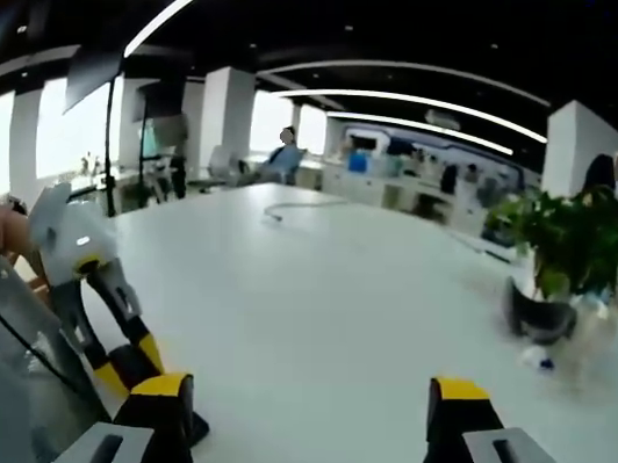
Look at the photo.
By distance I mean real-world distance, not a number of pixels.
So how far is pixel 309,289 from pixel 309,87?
That's roughly 515.6 centimeters.
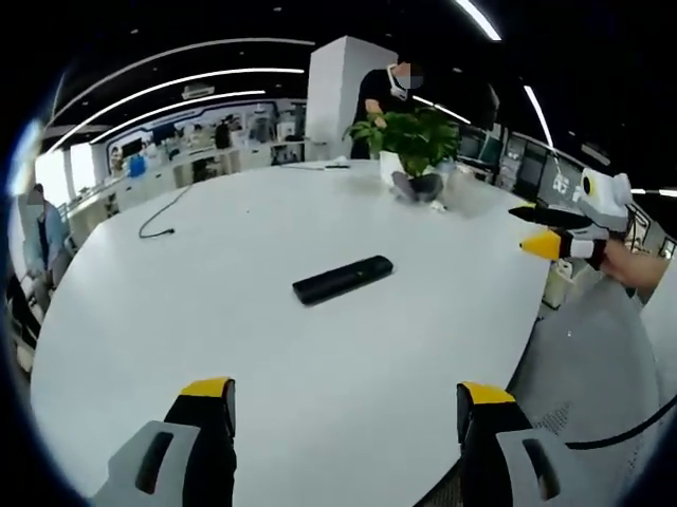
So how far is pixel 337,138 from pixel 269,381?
That's roughly 297.3 centimeters.
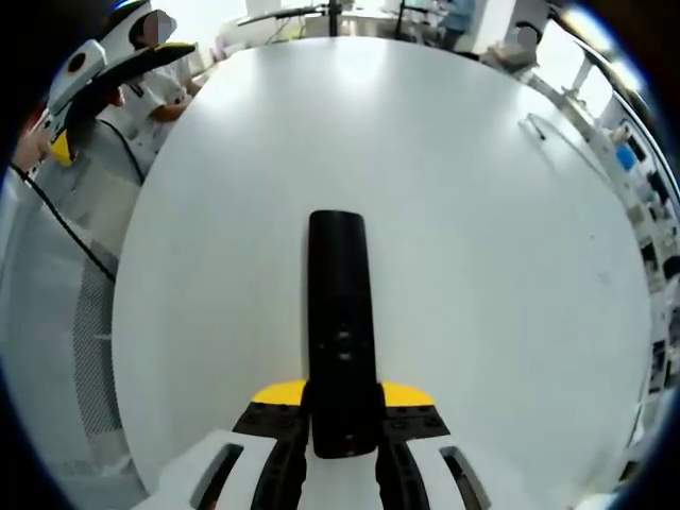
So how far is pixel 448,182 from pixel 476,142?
That's roughly 9.8 centimeters.
